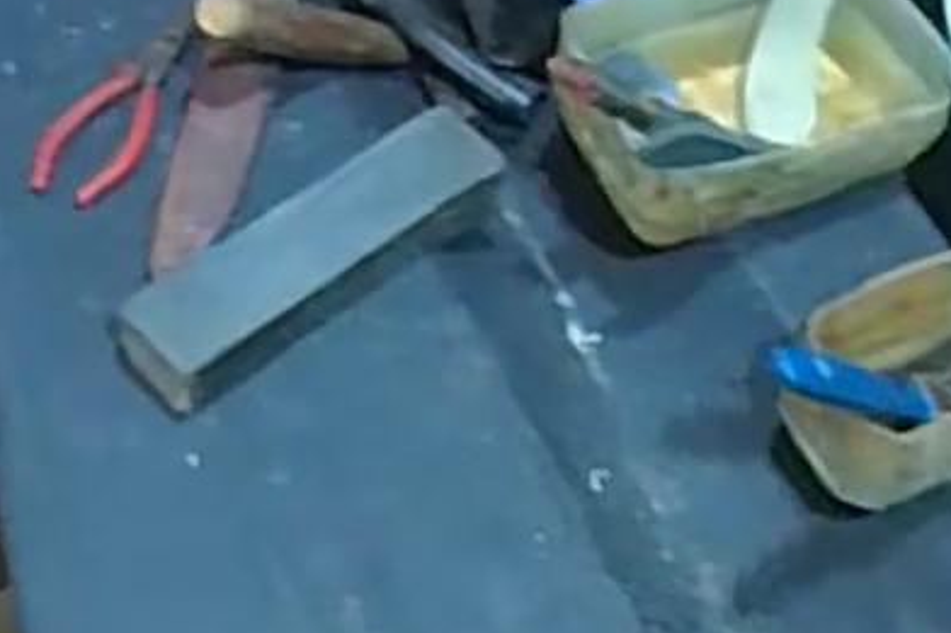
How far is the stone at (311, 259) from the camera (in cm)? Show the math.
Opposite edges: (134, 376), (471, 124)
Physical span: about 19.7 cm
Span in pixels = sqrt((471 - 134)^2 + (376 - 124)^2) = 421 px
Focal length: about 1630 px
Distance from the camera = focal length * physical span / span in pixels = 1630 * 19.7 / 421 = 76.3 cm
